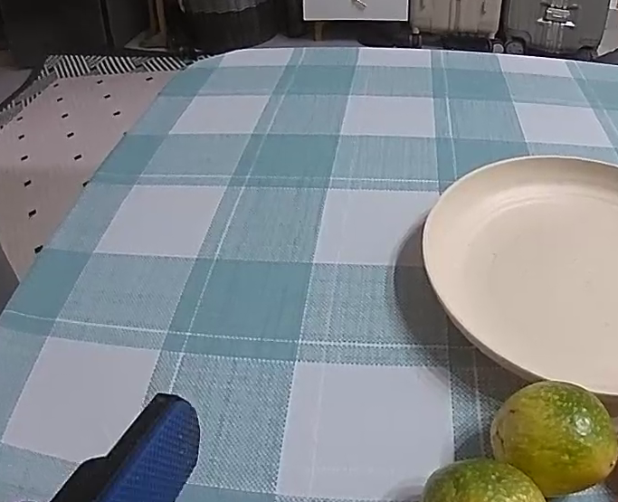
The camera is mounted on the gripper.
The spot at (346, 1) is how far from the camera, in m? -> approx. 1.807 metres
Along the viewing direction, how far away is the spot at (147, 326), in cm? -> approx. 33.5 centimetres
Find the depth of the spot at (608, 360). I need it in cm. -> approx. 27.3 centimetres
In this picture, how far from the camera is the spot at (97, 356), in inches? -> approx. 12.6 inches
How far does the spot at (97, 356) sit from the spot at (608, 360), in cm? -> approx. 29.9 centimetres
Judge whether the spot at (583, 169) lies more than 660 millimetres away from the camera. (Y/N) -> N
